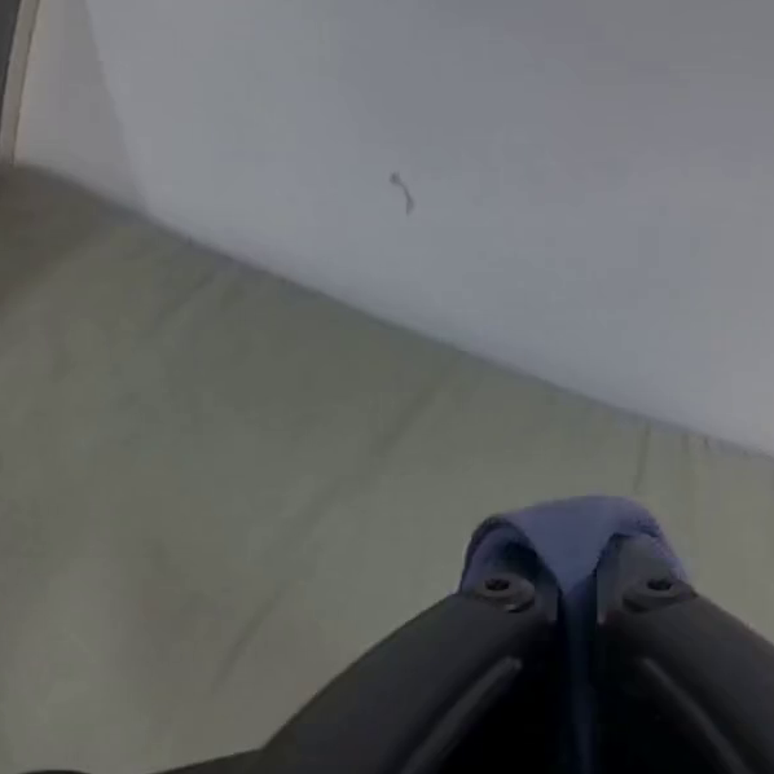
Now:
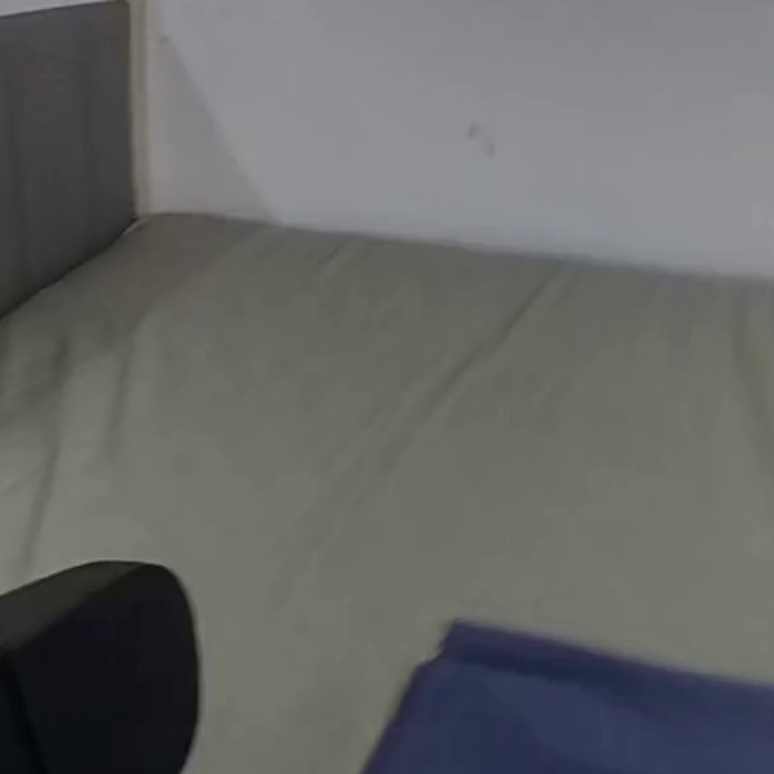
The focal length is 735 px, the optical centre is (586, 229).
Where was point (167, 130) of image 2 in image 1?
[51, 69]
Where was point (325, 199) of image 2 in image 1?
[208, 203]
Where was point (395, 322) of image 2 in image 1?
[251, 415]
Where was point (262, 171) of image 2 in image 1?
[144, 150]
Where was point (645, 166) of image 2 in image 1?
[577, 272]
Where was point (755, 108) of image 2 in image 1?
[718, 244]
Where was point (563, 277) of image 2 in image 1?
[454, 379]
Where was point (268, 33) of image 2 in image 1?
out of view
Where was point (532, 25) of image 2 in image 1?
[499, 81]
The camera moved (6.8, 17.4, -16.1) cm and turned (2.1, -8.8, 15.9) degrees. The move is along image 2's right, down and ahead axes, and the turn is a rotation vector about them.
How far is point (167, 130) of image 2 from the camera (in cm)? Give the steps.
Match in image 1: (51, 69)
Lens distortion: too large to triangulate
Estimated depth ≈ 111.5 cm
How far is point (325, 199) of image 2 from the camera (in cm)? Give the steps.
Match in image 1: (208, 203)
Lens distortion: too large to triangulate
Estimated depth ≈ 116.0 cm
